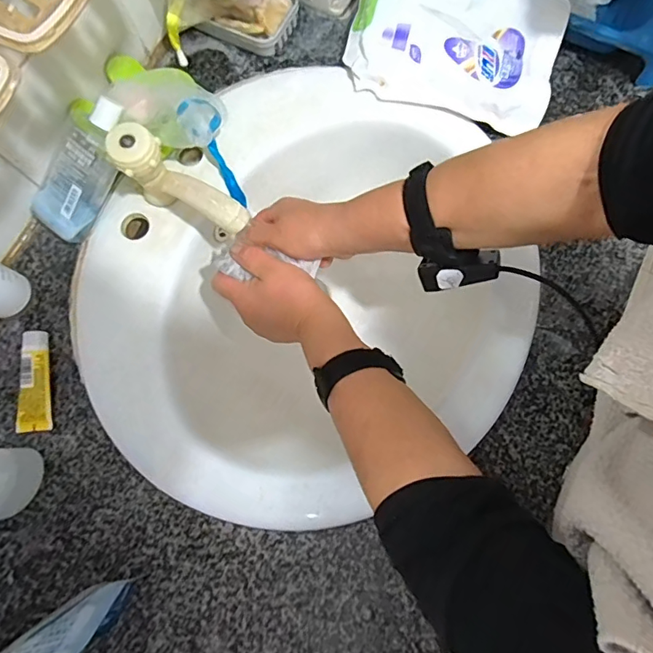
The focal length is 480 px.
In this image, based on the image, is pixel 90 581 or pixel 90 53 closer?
pixel 90 581

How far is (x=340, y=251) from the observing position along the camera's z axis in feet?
1.44

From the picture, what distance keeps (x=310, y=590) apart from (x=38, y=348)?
0.34m

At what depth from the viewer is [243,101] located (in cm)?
54.5

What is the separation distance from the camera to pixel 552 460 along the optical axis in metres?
0.46

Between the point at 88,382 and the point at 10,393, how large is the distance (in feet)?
0.26

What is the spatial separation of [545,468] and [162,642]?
1.237ft

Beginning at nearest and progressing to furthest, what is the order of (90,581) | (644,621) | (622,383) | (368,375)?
(644,621) < (622,383) < (368,375) < (90,581)

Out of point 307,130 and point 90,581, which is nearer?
point 90,581

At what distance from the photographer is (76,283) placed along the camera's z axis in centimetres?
50.7

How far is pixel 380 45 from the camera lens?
0.53 metres

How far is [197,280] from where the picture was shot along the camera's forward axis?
0.54 meters

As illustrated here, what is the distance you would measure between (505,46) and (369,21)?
6.08 inches

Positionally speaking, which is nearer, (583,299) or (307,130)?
(583,299)

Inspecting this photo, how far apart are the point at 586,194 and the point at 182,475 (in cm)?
40.2

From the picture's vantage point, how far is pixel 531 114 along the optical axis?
514 millimetres

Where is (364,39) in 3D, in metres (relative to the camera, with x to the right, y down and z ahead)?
(0.044, -0.322, 0.533)

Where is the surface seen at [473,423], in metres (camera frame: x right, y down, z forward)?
(0.141, 0.092, 0.456)

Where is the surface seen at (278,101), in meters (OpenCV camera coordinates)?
(-0.053, -0.255, 0.546)

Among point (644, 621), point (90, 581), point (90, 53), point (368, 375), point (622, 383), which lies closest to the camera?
point (644, 621)

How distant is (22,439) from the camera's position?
48.0 centimetres

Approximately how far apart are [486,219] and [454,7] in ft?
1.08

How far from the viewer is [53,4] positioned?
299 millimetres
